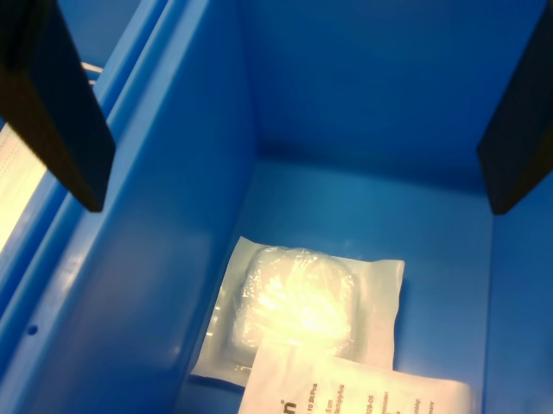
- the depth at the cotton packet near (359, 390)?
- Around 22.8 centimetres
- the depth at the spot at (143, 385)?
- Around 20.7 centimetres
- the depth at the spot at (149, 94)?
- Around 18.2 centimetres
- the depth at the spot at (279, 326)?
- Around 24.0 centimetres
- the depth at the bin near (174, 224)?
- Around 20.8 centimetres
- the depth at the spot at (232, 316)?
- Around 25.9 centimetres
